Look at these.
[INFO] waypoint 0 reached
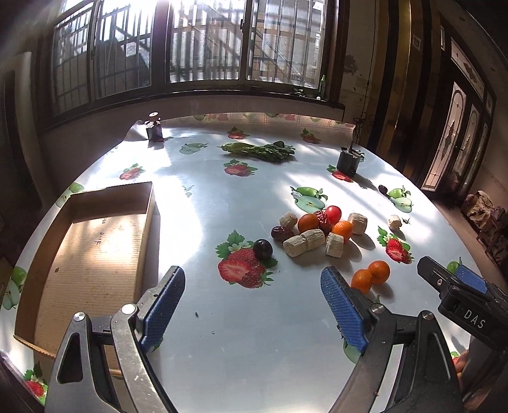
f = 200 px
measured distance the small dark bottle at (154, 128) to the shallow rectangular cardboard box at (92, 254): 513 mm
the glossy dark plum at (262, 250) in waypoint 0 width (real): 25 mm
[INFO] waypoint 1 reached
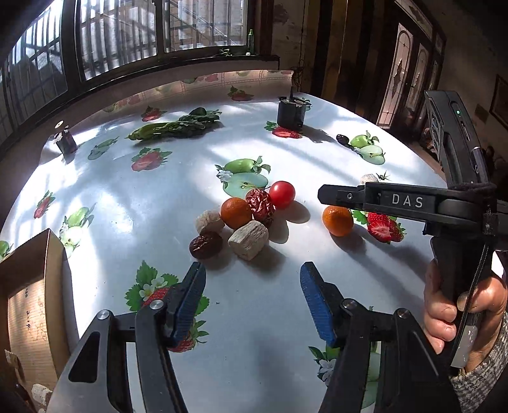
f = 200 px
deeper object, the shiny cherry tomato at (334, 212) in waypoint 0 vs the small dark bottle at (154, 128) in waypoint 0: the small dark bottle
